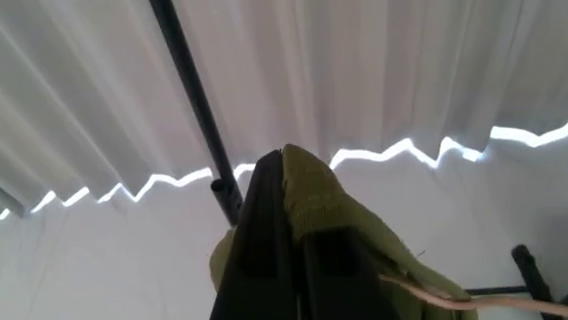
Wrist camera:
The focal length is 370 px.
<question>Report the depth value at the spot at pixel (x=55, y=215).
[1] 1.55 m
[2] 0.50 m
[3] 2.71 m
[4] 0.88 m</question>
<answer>1</answer>
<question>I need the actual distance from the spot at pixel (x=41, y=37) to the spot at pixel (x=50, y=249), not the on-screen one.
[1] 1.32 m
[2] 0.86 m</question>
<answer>2</answer>
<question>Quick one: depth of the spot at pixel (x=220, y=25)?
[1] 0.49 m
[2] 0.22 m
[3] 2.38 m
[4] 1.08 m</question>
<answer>4</answer>
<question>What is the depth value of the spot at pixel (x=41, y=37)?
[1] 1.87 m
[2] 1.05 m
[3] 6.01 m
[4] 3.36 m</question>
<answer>2</answer>
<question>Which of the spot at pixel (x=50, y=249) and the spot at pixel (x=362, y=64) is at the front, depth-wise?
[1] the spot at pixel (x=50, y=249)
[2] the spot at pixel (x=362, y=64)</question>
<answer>2</answer>
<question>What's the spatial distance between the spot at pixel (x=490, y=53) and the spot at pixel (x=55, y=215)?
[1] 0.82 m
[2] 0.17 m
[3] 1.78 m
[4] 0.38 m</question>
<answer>3</answer>
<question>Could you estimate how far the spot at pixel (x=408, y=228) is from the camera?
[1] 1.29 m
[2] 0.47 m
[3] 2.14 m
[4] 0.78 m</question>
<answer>1</answer>
